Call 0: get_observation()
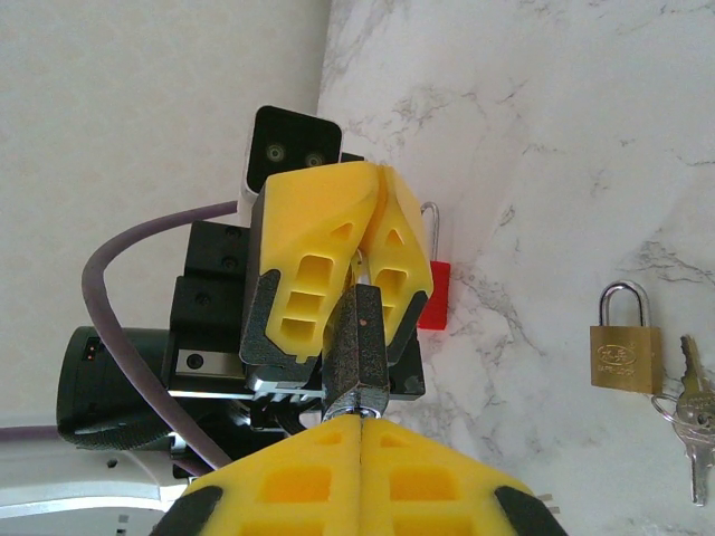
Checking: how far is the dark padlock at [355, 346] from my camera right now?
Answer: 10.0 cm.
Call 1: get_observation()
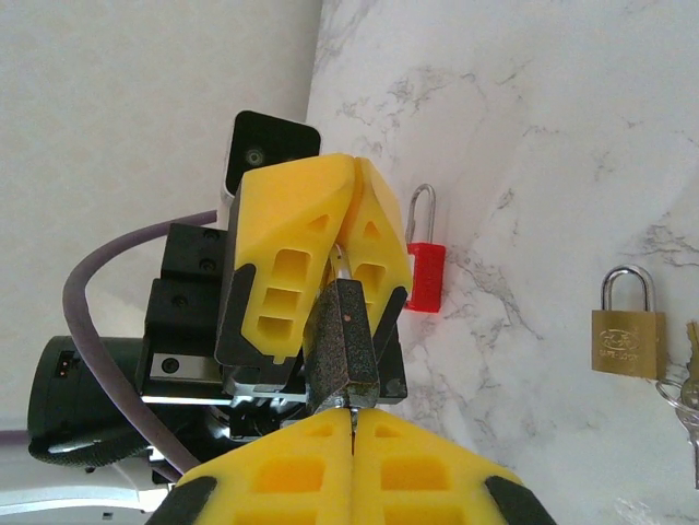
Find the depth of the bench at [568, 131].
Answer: 20.3 cm.
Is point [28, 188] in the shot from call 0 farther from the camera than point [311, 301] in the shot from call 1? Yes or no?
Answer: Yes.
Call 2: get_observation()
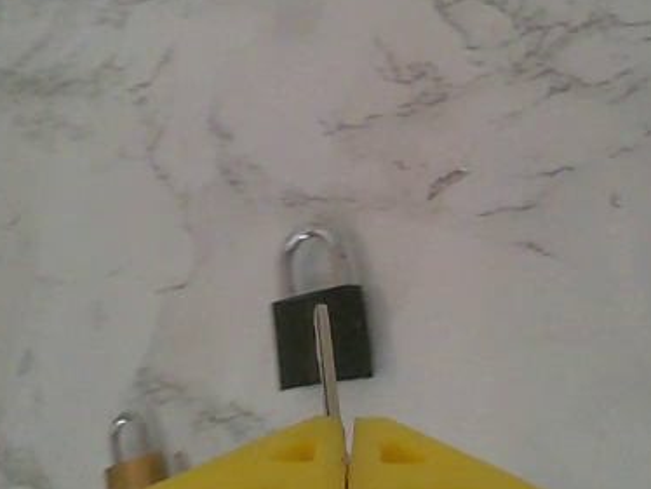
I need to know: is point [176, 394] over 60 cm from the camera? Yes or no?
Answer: No.
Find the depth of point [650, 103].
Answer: 17.0 cm.
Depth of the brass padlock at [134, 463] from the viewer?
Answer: 25.6 cm.
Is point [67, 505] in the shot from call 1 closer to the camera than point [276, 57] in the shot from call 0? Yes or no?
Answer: Yes.
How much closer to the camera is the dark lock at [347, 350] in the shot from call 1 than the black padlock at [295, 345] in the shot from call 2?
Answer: 12.1 cm.
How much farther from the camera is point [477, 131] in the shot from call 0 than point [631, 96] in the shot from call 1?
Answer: 10.3 cm.
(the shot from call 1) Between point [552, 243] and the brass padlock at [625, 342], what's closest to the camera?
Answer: The brass padlock at [625, 342].
